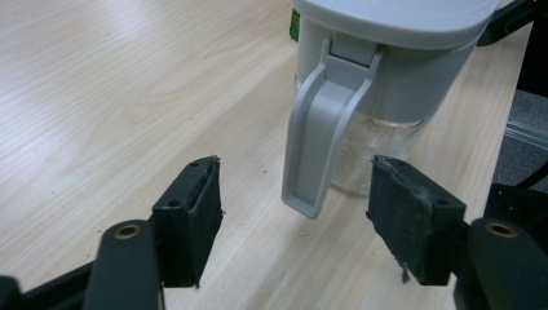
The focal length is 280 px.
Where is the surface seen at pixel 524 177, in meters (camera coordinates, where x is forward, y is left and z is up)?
(0.934, -0.838, -0.075)

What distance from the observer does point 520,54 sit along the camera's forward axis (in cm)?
28.3

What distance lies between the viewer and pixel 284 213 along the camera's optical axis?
17.4cm

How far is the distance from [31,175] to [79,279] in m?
0.181

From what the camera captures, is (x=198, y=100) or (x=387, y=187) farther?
(x=198, y=100)

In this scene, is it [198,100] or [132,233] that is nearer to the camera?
[132,233]

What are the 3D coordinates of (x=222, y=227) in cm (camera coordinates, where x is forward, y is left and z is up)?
(16.8, 3.1, -4.4)

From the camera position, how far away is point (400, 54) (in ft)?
0.326

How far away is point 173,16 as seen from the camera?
1.105ft

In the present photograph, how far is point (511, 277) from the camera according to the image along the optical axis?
0.170 ft

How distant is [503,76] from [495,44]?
0.060 metres

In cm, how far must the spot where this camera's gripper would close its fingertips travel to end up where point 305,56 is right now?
5.0

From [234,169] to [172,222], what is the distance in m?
0.127

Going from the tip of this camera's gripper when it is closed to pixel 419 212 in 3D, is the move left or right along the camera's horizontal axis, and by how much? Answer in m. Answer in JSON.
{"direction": "right", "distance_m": 0.030}

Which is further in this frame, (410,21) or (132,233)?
(410,21)

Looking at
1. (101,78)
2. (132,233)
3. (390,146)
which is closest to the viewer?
(132,233)

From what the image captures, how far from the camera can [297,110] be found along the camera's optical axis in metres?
0.109

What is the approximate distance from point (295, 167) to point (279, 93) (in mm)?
127

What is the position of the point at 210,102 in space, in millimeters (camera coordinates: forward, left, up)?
(237, 54, 44)

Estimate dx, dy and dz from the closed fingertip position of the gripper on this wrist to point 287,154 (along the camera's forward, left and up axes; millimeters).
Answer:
(13, 4, 8)

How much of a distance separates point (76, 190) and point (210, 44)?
189 mm

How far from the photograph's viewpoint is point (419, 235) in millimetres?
76

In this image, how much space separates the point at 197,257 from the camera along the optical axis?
7.5 cm

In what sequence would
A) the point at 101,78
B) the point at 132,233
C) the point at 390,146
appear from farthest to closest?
the point at 101,78 → the point at 390,146 → the point at 132,233

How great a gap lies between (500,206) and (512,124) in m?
1.082

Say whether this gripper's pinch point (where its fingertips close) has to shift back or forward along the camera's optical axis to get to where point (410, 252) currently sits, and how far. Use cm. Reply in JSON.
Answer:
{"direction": "back", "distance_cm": 3.3}

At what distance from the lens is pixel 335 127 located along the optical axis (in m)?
0.108
